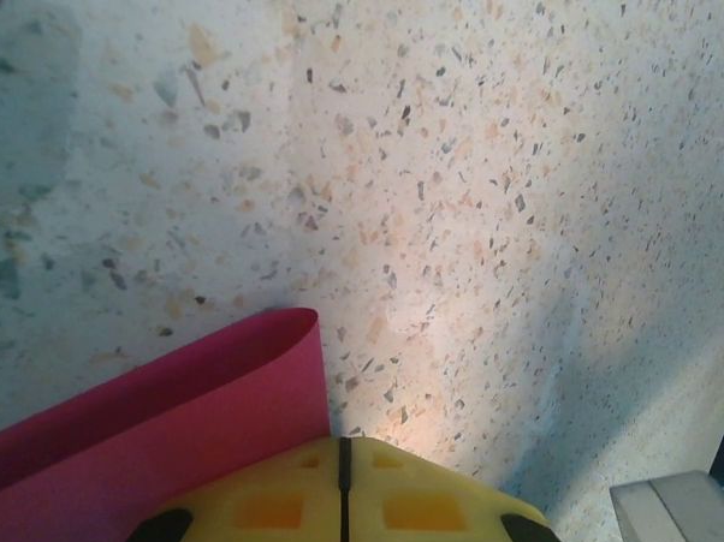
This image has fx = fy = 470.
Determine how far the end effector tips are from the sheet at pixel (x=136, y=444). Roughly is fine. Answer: I estimate 4 cm.
